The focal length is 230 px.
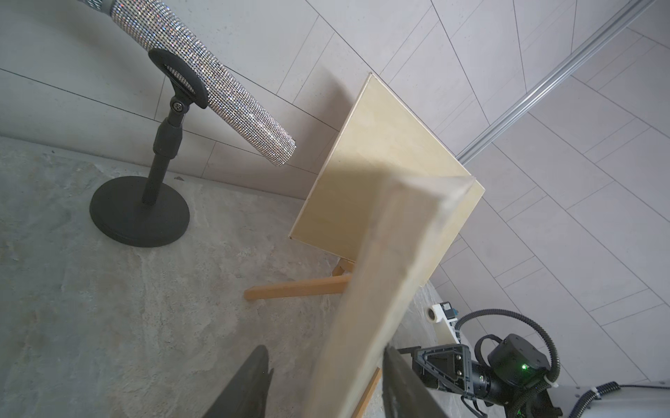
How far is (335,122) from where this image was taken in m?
0.504

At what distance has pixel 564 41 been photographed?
0.607 meters

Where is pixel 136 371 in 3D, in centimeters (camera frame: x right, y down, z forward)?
(-18.9, 14.3, 23.3)

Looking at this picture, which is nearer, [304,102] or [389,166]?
[389,166]

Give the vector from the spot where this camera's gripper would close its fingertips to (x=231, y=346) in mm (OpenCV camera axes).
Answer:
(-121, 103, 206)

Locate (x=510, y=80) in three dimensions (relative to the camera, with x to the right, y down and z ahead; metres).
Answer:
(0.505, -0.355, 0.640)

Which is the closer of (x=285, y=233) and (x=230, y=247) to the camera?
(x=230, y=247)

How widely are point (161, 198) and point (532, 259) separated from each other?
3.143 feet

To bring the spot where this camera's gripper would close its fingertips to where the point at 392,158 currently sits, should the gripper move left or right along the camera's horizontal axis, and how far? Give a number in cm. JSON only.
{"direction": "right", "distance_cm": 10.4}

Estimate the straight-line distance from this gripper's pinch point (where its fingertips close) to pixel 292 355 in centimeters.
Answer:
29.1

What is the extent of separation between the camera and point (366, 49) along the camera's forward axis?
1.360ft

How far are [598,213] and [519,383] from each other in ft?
1.786

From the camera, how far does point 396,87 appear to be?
503 mm

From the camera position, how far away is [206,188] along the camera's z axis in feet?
1.424

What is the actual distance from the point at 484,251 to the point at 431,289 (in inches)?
8.59

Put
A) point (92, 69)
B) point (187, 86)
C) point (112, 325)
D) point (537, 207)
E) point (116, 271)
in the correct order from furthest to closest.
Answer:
1. point (537, 207)
2. point (92, 69)
3. point (116, 271)
4. point (112, 325)
5. point (187, 86)

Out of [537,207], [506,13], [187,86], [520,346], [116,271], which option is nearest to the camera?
[187,86]

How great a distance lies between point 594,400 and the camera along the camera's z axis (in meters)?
0.362

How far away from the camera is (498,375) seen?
0.409m

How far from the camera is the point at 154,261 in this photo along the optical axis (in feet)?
1.000

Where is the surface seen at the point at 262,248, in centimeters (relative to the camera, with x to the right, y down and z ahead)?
(-11.7, 5.0, 43.2)

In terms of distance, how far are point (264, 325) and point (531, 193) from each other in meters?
0.854

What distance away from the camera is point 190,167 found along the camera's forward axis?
0.443 m

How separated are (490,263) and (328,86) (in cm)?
74.2

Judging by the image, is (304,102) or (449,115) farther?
(449,115)

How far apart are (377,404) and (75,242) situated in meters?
0.471

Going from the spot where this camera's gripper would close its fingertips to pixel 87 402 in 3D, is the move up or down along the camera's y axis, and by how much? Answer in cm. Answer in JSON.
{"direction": "down", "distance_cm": 9.9}
